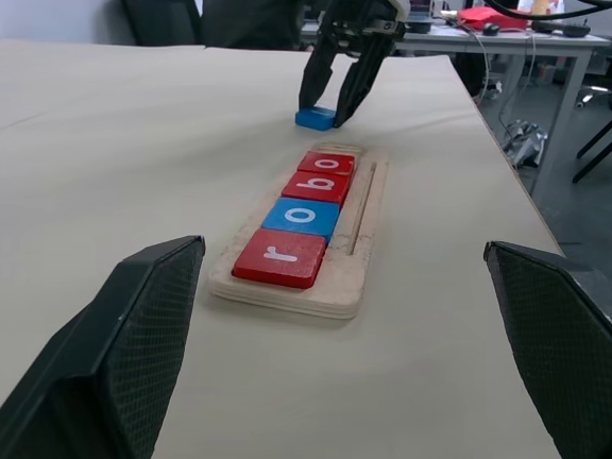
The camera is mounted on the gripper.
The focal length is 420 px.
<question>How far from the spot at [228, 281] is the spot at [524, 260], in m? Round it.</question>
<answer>~0.10 meters</answer>
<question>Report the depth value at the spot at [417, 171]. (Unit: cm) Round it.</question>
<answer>~27 centimeters</answer>
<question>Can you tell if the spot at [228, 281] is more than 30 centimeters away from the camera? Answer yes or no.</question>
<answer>no</answer>
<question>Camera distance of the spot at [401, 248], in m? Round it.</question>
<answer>~0.19 meters</answer>
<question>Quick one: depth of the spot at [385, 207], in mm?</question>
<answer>~229 millimeters</answer>
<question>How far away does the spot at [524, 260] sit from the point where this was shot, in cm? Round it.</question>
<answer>~8 centimeters</answer>
